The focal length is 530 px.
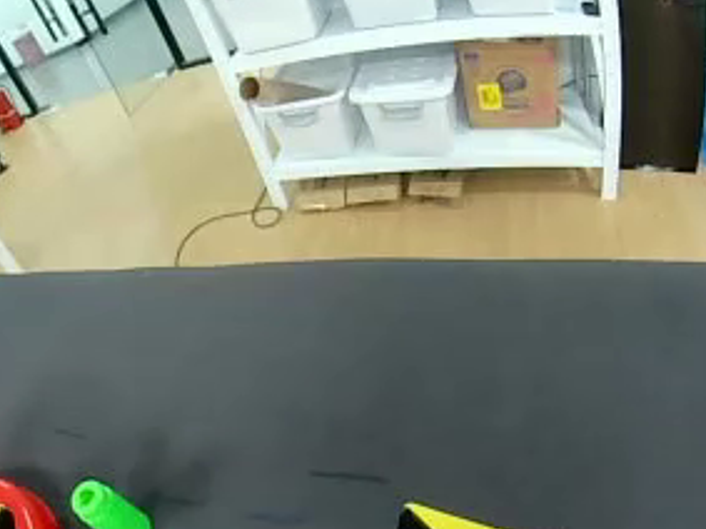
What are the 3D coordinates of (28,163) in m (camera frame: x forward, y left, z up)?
(2.987, 2.093, 0.740)

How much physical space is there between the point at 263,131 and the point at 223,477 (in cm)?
144.7

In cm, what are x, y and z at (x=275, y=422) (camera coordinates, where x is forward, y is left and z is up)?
(32.4, 4.8, -10.1)

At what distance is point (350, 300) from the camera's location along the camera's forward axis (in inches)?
15.45

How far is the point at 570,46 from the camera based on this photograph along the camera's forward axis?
5.235 ft

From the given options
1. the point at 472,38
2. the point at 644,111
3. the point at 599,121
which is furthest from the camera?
the point at 599,121

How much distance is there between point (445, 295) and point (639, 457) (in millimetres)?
178

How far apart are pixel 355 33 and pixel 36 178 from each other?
7.730ft

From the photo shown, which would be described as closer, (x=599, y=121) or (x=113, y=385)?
(x=113, y=385)

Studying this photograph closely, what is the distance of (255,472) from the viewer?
0.30 metres

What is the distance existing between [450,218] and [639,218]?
602 mm

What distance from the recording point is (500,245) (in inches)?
57.34

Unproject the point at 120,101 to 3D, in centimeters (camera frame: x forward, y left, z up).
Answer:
(327.3, 152.8, 117.5)

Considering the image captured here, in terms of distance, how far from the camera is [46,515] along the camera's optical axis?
10.92 inches

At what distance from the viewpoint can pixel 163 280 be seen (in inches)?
18.03

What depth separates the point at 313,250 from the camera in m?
1.61

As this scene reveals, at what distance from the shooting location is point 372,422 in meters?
0.31

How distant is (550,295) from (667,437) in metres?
0.13

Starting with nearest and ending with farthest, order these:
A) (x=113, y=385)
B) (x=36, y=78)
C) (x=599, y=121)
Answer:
(x=113, y=385), (x=599, y=121), (x=36, y=78)

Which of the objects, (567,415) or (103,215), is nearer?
(567,415)

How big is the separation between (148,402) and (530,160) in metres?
1.39

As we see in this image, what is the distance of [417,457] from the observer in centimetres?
28.9
